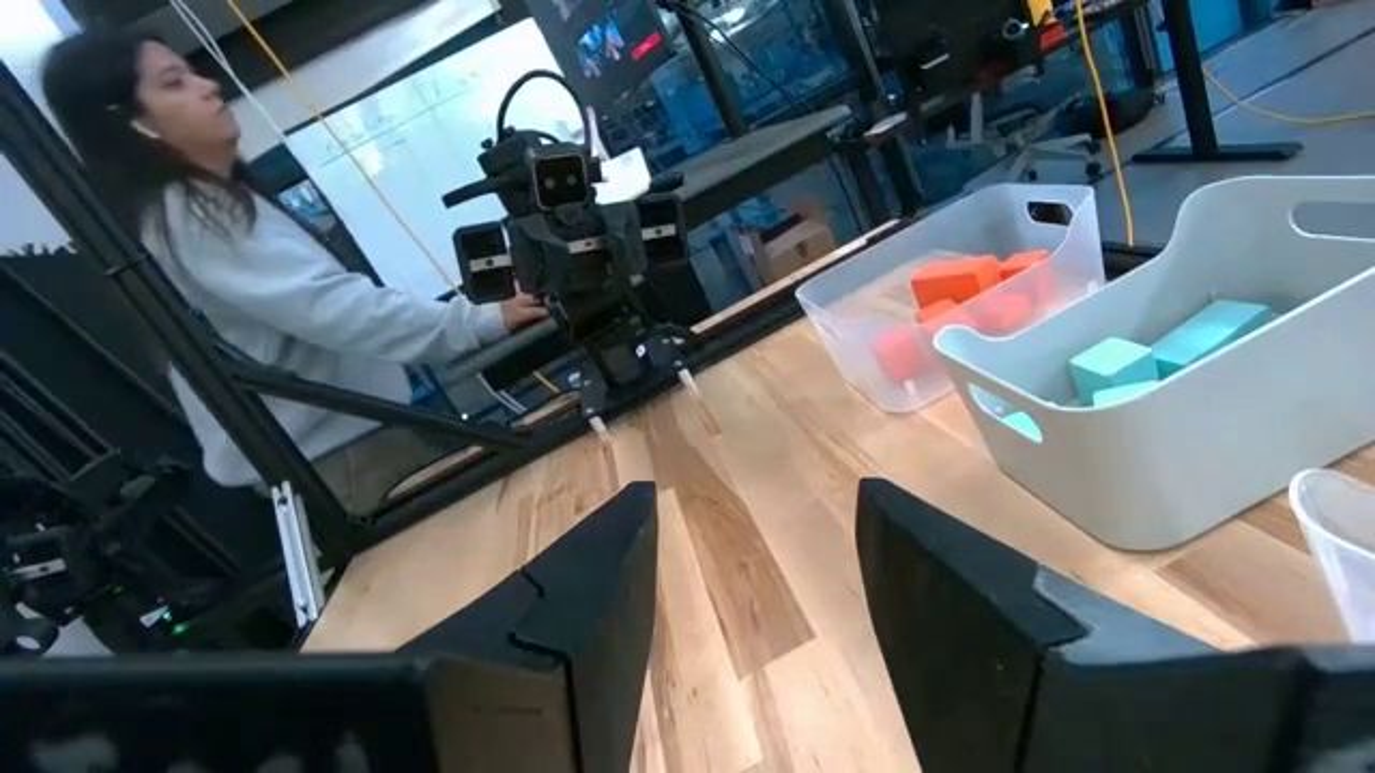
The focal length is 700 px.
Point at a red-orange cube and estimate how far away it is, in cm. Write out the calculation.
Position in the image: (948, 280)
Opposite edges: (911, 286), (1001, 274)
Size in pixels = sqrt((1001 - 911)^2 + (286 - 274)^2) = 91 px
True size ≈ 6.9 cm
Depth = focal length * true size / size in pixels = 700 * 6.9 / 91 = 53.1 cm
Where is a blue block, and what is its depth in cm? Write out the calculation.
Position in the image: (1229, 318)
Opposite edges: (1157, 358), (1253, 305)
Size in pixels = sqrt((1253 - 1157)^2 + (358 - 305)^2) = 110 px
True size ≈ 6.2 cm
Depth = focal length * true size / size in pixels = 700 * 6.2 / 110 = 39.5 cm
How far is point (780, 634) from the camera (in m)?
0.355
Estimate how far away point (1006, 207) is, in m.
0.587
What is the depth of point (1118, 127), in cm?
392.1
